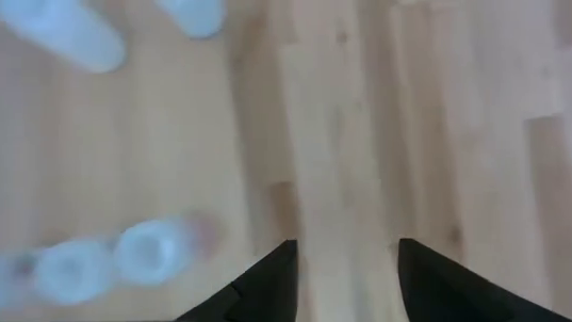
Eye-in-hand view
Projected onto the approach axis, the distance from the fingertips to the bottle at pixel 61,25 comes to 10.5 cm.
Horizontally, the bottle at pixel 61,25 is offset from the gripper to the left.
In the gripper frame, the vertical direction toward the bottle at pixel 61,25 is up.
